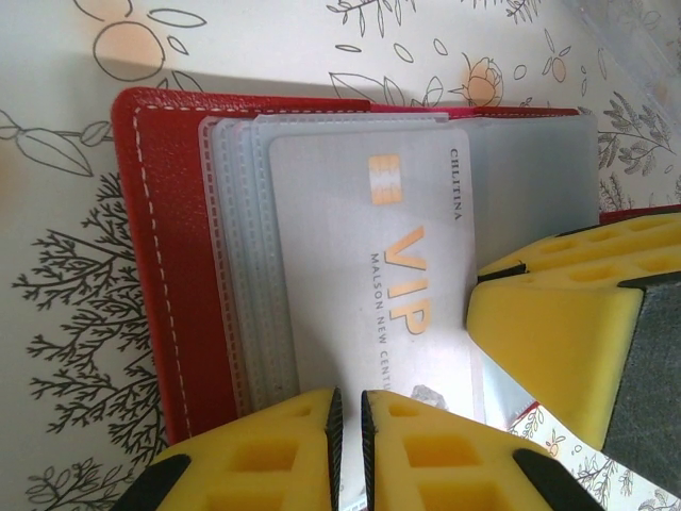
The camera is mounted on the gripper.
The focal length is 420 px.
### In this picture, how far from the camera is the red folding card holder at (161, 267)?
0.075m.

### Estimate how far from the lens the pale plastic credit card at (362, 267) is.
0.095m.

### Does the spot at (306, 246) sit beyond the 0.2m mark from the camera? Write 1 for yes and 0 for no.
0

### How far away from the viewer does the spot at (479, 278) sit?
0.116m.

